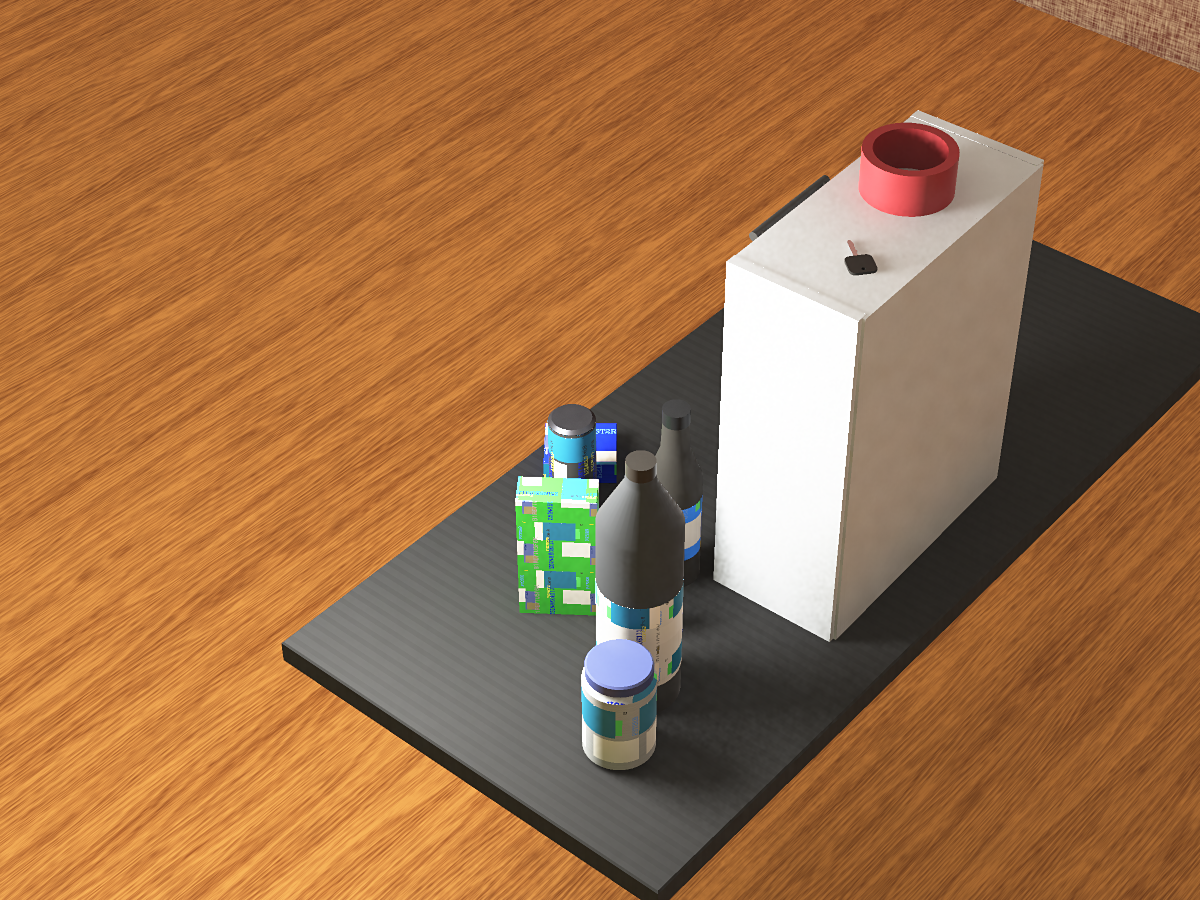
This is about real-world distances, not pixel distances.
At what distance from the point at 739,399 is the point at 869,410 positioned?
0.464ft

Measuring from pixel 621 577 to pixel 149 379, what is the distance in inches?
85.33

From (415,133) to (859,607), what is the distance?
260.5 centimetres

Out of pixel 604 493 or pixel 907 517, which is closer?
pixel 907 517

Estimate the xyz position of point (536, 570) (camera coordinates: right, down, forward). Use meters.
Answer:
(-0.067, 0.128, 2.409)

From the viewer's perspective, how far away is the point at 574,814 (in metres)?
2.241

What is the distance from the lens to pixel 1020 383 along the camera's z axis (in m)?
2.745

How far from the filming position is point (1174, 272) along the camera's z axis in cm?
443.0

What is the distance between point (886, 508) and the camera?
2.381m

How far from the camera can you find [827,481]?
228.4 cm

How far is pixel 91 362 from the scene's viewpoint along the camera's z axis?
4.230 meters

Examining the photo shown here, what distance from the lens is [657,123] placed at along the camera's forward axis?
15.870 feet

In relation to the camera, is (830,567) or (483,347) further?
(483,347)

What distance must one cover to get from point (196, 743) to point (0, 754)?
30.0 cm

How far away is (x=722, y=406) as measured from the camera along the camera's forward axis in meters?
2.326

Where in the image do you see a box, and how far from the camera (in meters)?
(556, 545), 2.383 meters

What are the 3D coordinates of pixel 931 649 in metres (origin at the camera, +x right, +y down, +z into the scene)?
(0.535, 0.322, 3.665)

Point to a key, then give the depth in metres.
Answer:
(859,262), 2.202 metres

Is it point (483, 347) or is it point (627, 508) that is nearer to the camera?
point (627, 508)
